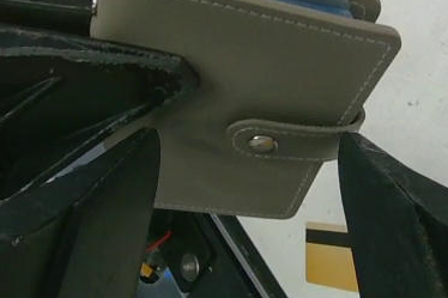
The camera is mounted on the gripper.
**Distance from the end of the fingers to the gold credit card at (330, 267), please. (Unit: m) Just the number.**
0.311

**Gripper aimed at the grey card holder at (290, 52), within 0.02 meters?**
No

**What is the depth gap between the gripper fingertips and the grey card holder, along the approach direction only in m? Just the number.**
0.006

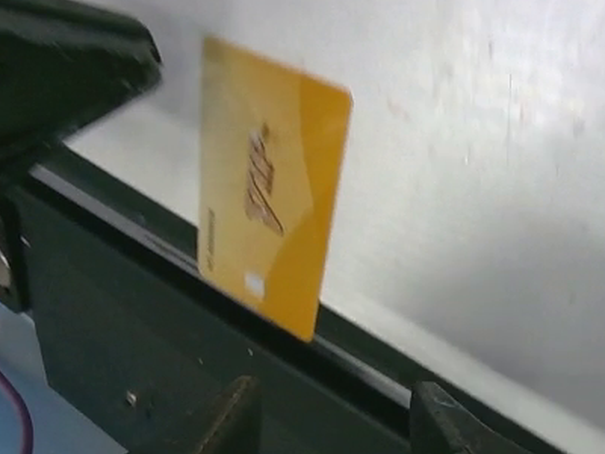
**Distance from the end of the fingers to the gold VIP credit card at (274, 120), please. (Unit: m) Just the number.**
0.078

